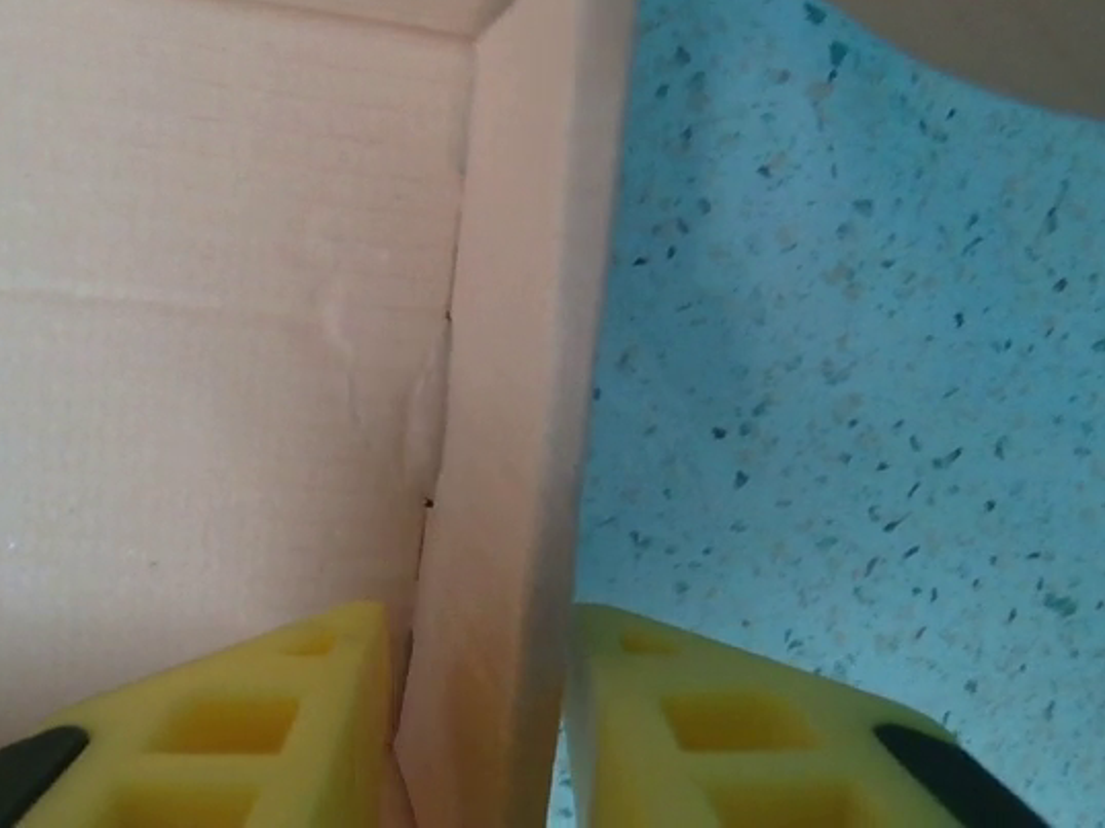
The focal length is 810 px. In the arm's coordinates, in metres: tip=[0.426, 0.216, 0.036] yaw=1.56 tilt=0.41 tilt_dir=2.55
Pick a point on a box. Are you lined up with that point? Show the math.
Box: pixel (210, 144)
Going straight down, the gripper lands at: (475, 641)
Error right in the image ≈ -0.029 m
Error up in the image ≈ 0.059 m
Image right, in the arm's axes = (cos(yaw), sin(yaw)) = (cos(1.56), sin(1.56)) = (0.011, 1.000)
Image up, in the arm's axes = (-sin(yaw), cos(yaw)) = (-1.000, 0.011)
Move = error right * image right + error up * image up = -0.029 * (0.011, 1.000) + 0.059 * (-1.000, 0.011) = (-0.059, -0.028) m
New position = tip + move = (0.426, 0.216) + (-0.059, -0.028) = (0.367, 0.188) m
Distance to move = sqrt((-0.059)^2 + (-0.028)^2) = 0.065 m
Lined up (within 0.02 m)? 0.065 >= 0.02, so no
